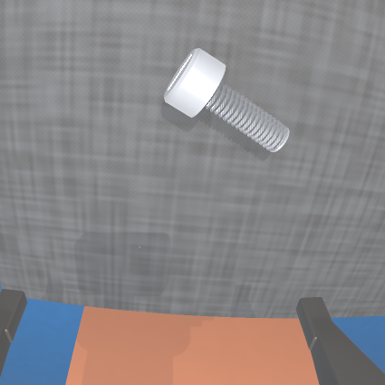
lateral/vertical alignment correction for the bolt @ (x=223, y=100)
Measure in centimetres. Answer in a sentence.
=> Relative to where the gripper currently aims, the bolt @ (x=223, y=100) lies 2.8 cm right and 5.6 cm up.
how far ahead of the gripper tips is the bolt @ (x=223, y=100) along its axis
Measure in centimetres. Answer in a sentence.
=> The forward distance from the fingertips along the approach axis to the bolt @ (x=223, y=100) is 7.2 cm.
